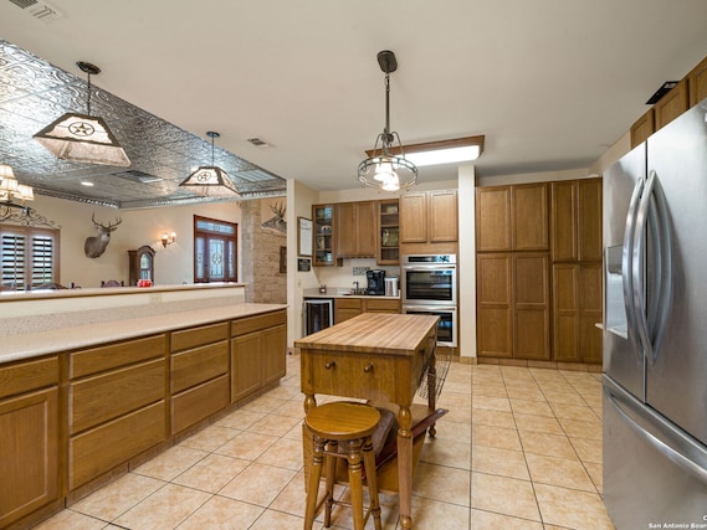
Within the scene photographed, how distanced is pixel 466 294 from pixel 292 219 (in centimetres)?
282

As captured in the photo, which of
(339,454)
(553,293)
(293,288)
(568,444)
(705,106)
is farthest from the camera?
(293,288)

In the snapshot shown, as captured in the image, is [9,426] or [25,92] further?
[25,92]

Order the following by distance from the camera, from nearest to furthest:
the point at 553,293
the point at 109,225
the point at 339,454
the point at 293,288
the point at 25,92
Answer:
1. the point at 339,454
2. the point at 25,92
3. the point at 553,293
4. the point at 293,288
5. the point at 109,225

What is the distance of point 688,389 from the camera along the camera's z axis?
3.47ft

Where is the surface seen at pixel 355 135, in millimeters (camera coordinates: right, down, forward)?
(31, -1376, 3535)

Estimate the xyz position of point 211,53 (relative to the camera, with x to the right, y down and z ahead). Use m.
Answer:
(-0.92, -1.38, 2.18)

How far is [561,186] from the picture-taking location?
419 cm

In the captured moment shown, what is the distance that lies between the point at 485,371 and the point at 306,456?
311cm

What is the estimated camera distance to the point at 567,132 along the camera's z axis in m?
3.44

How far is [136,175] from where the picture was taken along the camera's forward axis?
562 cm

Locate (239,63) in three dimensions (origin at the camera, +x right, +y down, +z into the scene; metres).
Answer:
(-0.78, -1.38, 2.29)

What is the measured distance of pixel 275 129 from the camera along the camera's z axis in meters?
3.38

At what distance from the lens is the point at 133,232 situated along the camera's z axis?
7.89 metres

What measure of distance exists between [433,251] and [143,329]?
361 cm

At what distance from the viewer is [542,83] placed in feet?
8.30

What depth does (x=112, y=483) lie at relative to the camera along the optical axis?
206 centimetres

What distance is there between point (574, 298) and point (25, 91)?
20.2 ft

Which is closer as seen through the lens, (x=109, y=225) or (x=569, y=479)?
(x=569, y=479)

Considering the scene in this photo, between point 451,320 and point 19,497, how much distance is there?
13.8 ft

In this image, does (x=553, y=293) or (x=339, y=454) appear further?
(x=553, y=293)

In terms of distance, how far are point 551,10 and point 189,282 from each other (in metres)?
8.77

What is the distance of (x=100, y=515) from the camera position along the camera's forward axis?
70.9 inches
